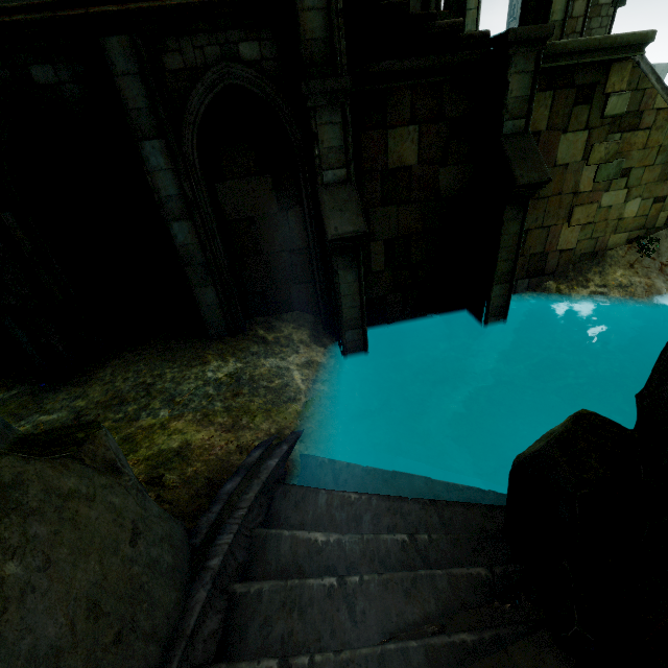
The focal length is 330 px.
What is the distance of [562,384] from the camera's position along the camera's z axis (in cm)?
665

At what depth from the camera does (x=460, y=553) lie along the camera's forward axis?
11.1 ft

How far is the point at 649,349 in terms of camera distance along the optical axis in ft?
23.0

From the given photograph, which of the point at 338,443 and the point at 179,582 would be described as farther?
the point at 338,443

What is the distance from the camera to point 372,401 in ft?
21.4

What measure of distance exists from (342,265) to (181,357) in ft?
12.2

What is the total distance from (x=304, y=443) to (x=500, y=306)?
533cm

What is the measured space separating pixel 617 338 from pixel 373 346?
5.38m

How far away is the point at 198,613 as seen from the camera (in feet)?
8.60

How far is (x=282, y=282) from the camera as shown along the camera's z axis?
7535mm

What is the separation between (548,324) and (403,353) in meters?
3.55

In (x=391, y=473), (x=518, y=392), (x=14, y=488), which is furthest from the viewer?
(x=518, y=392)

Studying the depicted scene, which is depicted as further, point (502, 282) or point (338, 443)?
point (502, 282)

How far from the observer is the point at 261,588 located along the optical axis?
9.99ft

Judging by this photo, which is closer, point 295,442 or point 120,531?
point 120,531

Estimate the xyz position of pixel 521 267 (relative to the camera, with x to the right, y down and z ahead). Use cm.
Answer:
(469, -166, 836)

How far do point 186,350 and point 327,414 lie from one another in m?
3.27

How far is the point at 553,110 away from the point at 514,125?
138 centimetres

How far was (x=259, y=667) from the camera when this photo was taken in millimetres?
2375

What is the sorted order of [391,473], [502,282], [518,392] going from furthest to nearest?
[502,282], [518,392], [391,473]

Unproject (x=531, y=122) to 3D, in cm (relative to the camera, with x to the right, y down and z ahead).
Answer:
(393, -420, 664)

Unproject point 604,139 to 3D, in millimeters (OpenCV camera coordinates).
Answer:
(5727, -4116, 7062)

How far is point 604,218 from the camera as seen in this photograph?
26.4 feet
